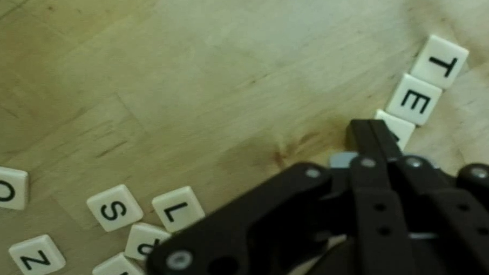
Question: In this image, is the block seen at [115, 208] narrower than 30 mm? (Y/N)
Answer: Y

